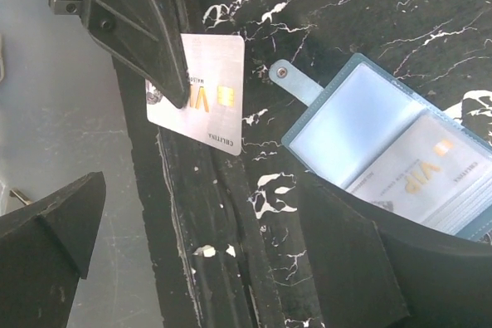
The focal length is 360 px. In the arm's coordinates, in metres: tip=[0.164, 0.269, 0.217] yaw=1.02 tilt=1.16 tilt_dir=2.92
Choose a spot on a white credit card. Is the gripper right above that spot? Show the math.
White credit card: at (207, 121)
Where the gripper would land: (340, 188)
Offset right in the picture ≈ -0.011 m
Offset up in the picture ≈ 0.030 m
Picture right, in the arm's axes = (cos(yaw), sin(yaw)) = (cos(1.02), sin(1.02)) = (0.523, 0.852)
Picture up, in the arm's axes = (-sin(yaw), cos(yaw)) = (-0.852, 0.523)
Move = offset right × picture right + offset up × picture up = -0.011 × (0.523, 0.852) + 0.030 × (-0.852, 0.523) = (-0.031, 0.006) m
Target = tip + move = (0.164, 0.269) + (-0.031, 0.006) = (0.133, 0.275) m
Length of the move = √((-0.031)² + 0.006²) = 0.032 m
Lined up (within 0.02 m)? 0.032 ≥ 0.02, so no
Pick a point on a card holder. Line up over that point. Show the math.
Card holder: at (368, 120)
Where the gripper would land: (340, 188)
Offset right in the picture ≈ 0.030 m
Offset up in the picture ≈ 0.054 m
Picture right, in the arm's axes = (cos(yaw), sin(yaw)) = (cos(1.02), sin(1.02)) = (0.523, 0.852)
Picture up, in the arm's axes = (-sin(yaw), cos(yaw)) = (-0.852, 0.523)
Move = offset right × picture right + offset up × picture up = 0.030 × (0.523, 0.852) + 0.054 × (-0.852, 0.523) = (-0.030, 0.054) m
Target = tip + move = (0.164, 0.269) + (-0.030, 0.054) = (0.134, 0.323) m
Length of the move = √((-0.030)² + 0.054²) = 0.062 m
Lined up before moving (within 0.02 m)? 0.062 ≥ 0.02, so no
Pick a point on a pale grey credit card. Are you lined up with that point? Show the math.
Pale grey credit card: at (430, 166)
Where the gripper would land: (340, 188)
Offset right in the picture ≈ 0.071 m
Offset up in the picture ≈ 0.013 m
Picture right, in the arm's axes = (cos(yaw), sin(yaw)) = (cos(1.02), sin(1.02)) = (0.523, 0.852)
Picture up, in the arm's axes = (-sin(yaw), cos(yaw)) = (-0.852, 0.523)
Move = offset right × picture right + offset up × picture up = 0.071 × (0.523, 0.852) + 0.013 × (-0.852, 0.523) = (0.026, 0.067) m
Target = tip + move = (0.164, 0.269) + (0.026, 0.067) = (0.190, 0.336) m
Length of the move = √(0.026² + 0.067²) = 0.072 m
Lined up (within 0.02 m)? 0.072 ≥ 0.02, so no
